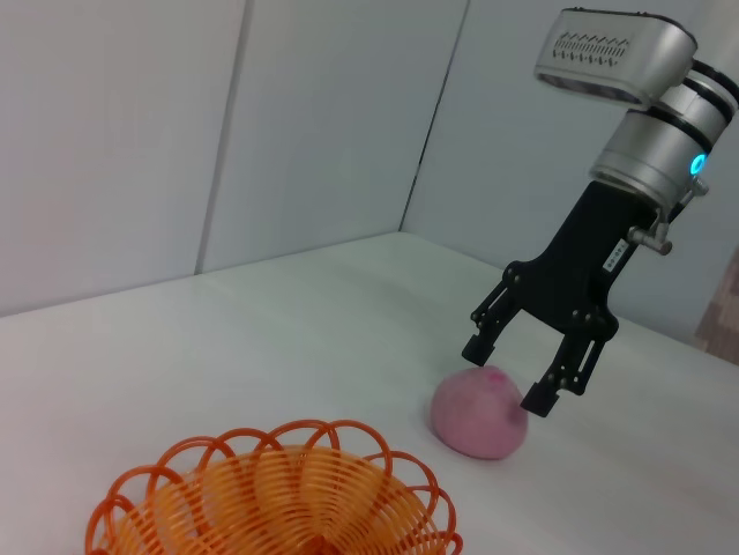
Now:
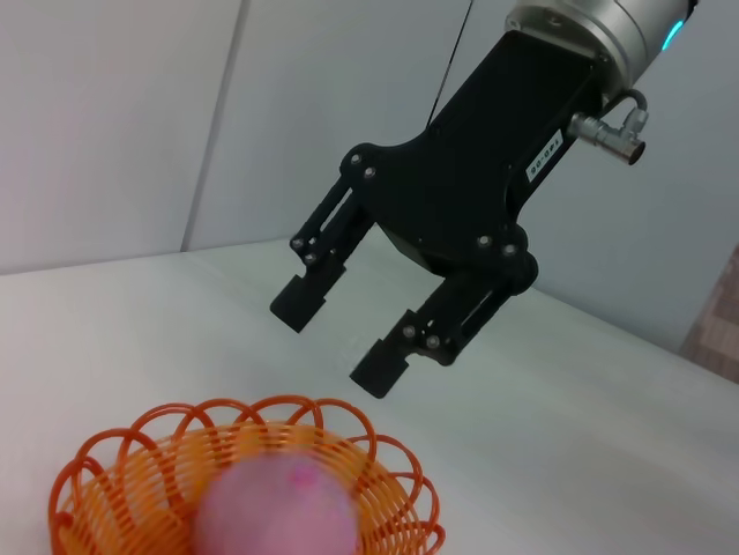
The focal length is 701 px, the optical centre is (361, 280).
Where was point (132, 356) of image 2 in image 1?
[153, 384]
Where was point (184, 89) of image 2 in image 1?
[188, 119]
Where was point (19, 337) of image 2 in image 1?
[43, 372]
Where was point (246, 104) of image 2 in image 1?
[249, 128]
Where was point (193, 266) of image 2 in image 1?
[206, 288]
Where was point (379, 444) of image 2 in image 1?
[396, 456]
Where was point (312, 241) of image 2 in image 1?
moved
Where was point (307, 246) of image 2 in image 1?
moved
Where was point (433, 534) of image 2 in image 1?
[451, 543]
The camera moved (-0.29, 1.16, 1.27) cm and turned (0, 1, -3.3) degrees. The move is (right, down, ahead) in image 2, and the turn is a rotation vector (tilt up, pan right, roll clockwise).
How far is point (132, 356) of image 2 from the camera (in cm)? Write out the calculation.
In image 1: (153, 384)
Lens distortion: small
Without the rotation = (153, 384) rotated by (0, -1, 3.3) degrees = (134, 372)
Parallax in y = 372 - 356 = 16 px
Pixels from centre = 372 - 280 = 92 px
Depth = (focal length · move down - pixels from centre · move ahead) / parallax = (701 · 1.16 - 92 · 1.27) / 16 = (813.16 - 116.84) / 16 = 696.32 / 16 = 43.5 cm
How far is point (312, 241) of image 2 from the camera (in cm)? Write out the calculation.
In image 1: it moved, so can't triangulate
Depth ≈ 28.3 cm
